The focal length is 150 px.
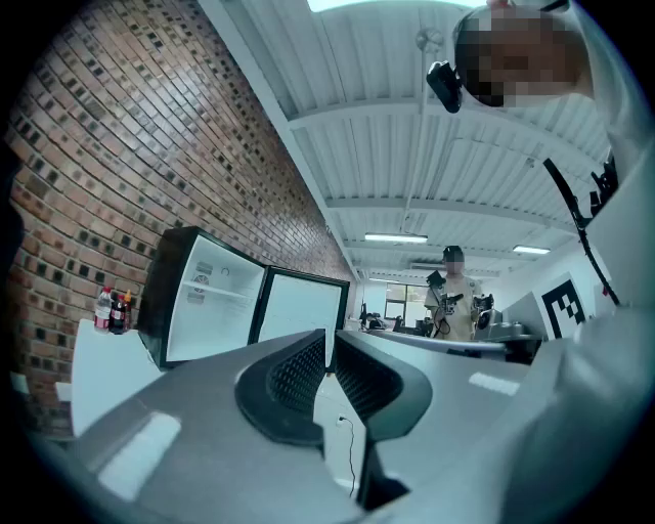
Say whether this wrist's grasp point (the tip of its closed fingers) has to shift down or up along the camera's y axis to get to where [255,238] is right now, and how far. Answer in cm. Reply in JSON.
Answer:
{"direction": "up", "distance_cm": 19.9}

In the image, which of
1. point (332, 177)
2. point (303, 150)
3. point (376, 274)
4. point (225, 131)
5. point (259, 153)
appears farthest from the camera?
point (376, 274)

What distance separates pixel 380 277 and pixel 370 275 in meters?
0.294

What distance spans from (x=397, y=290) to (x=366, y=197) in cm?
355.3

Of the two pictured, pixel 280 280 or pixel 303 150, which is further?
pixel 303 150

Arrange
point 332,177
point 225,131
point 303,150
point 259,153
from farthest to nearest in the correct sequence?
point 332,177, point 303,150, point 259,153, point 225,131

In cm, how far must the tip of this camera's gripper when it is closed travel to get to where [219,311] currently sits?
83.6

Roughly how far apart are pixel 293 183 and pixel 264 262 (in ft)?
2.981

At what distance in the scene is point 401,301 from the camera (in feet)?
15.267

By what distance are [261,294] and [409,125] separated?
2080 mm

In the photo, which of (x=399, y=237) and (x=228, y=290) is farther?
(x=399, y=237)

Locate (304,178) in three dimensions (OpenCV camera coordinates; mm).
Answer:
(-304, -974, 1767)

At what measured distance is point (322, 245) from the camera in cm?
258.9

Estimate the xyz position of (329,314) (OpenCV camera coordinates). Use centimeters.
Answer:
(-0.1, 27.0, 70.2)

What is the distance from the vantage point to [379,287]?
4801 mm

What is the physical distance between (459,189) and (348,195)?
5.933 feet

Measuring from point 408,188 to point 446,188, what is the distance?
1.973ft

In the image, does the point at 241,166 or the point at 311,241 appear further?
the point at 311,241

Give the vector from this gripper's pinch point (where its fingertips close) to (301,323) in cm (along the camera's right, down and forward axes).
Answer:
(-13.6, 25.2, 56.2)

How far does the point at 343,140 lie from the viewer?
160.7 cm

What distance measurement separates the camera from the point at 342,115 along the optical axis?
3.811ft

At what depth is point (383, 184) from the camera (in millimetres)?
2170

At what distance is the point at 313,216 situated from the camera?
83.91 inches

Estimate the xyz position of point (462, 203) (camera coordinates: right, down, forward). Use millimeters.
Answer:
(2214, -910, 2028)

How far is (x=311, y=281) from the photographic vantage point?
2.415ft

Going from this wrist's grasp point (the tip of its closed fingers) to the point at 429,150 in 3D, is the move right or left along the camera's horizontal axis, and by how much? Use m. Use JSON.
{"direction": "right", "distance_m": 1.215}

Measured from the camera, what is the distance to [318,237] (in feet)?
7.865
